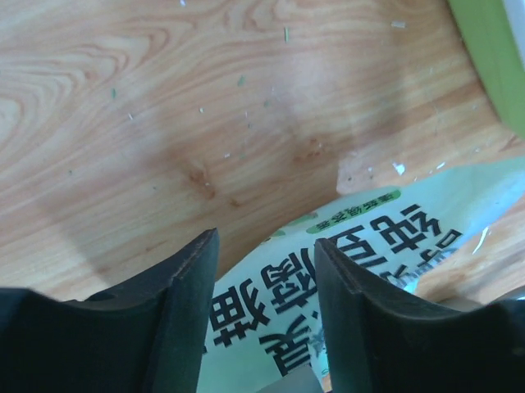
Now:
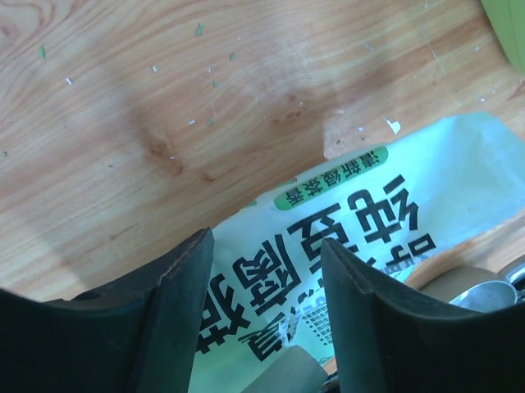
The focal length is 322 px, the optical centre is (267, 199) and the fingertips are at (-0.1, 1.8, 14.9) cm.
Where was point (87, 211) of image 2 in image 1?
[130, 225]
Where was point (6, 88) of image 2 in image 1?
[81, 119]
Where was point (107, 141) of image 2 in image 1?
[154, 166]
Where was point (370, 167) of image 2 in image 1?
[386, 201]
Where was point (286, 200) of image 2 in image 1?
[316, 227]
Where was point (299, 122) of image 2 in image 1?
[318, 160]
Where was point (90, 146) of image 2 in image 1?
[140, 170]
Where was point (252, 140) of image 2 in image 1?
[276, 173]
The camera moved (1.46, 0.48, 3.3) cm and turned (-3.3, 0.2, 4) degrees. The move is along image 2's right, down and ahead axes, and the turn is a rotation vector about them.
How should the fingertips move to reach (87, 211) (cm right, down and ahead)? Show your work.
In image 1: (130, 225)
Lens distortion: small
With the camera's turn undone = (130, 225) rotated by (3.3, -0.2, -4) degrees = (131, 216)
Disparity in x = 131 - 87 = 44 px
Pixels from centre = 131 - 267 = -136 px
Depth = (focal length * move right - pixels from centre * move ahead) / disparity = (322 * 1.46 - (-136) * 3.3) / 44 = (470.12 - (-448.8)) / 44 = 918.92 / 44 = 20.9 cm
Right of the camera: about -11.9 cm
Down from the camera: about 0.8 cm
Offset = (right, down, depth) - fingertips = (-11.9, 0.8, 20.9) - (-0.1, 1.8, 14.9) = (-11.8, -1.0, 6.0) cm
Between the fingers? no
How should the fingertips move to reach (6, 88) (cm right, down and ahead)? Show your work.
In image 1: (81, 119)
Lens distortion: small
With the camera's turn undone = (81, 119) rotated by (3.3, -0.2, -4) degrees = (71, 112)
Disparity in x = 71 - 6 = 65 px
Pixels from centre = 71 - 267 = -196 px
Depth = (focal length * move right - pixels from centre * move ahead) / disparity = (322 * 1.46 - (-196) * 3.3) / 65 = (470.12 - (-646.8)) / 65 = 1116.92 / 65 = 17.2 cm
Right of the camera: about -14.2 cm
Down from the camera: about -6.1 cm
Offset = (right, down, depth) - fingertips = (-14.2, -6.1, 17.2) - (-0.1, 1.8, 14.9) = (-14.1, -7.9, 2.3) cm
Between the fingers? no
